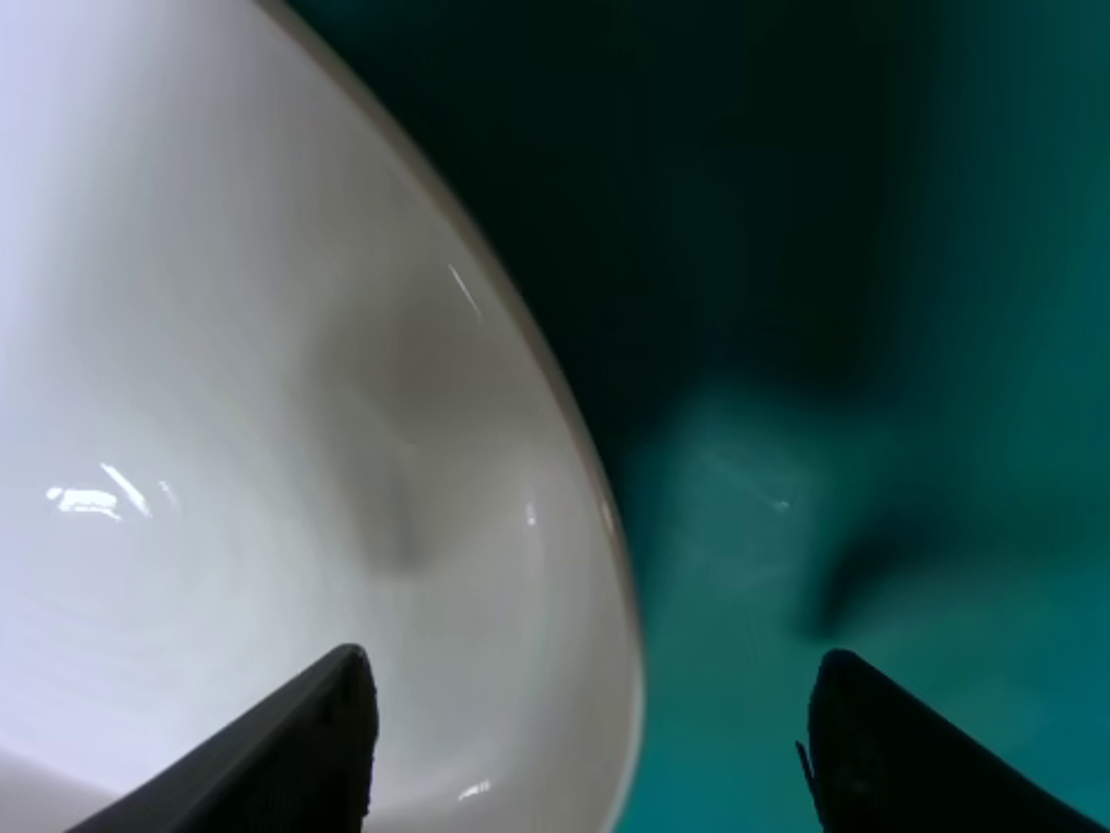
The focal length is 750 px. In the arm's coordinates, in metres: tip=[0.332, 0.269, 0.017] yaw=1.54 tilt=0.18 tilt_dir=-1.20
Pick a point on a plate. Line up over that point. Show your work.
Plate: at (230, 461)
Going straight down, the gripper lands at: (610, 589)
Offset right in the image ≈ -0.058 m
Offset up in the image ≈ 0.016 m
Image right, in the arm's axes = (cos(yaw), sin(yaw)) = (cos(1.54), sin(1.54)) = (0.031, 1.000)
Image up, in the arm's axes = (-sin(yaw), cos(yaw)) = (-1.000, 0.031)
Move = offset right * image right + offset up * image up = -0.058 * (0.031, 1.000) + 0.016 * (-1.000, 0.031) = (-0.018, -0.058) m
Target = tip + move = (0.332, 0.269) + (-0.018, -0.058) = (0.314, 0.211) m
Length of the move = sqrt((-0.018)^2 + (-0.058)^2) = 0.061 m
Already lined up (within 0.02 m)? 0.061 >= 0.02, so no
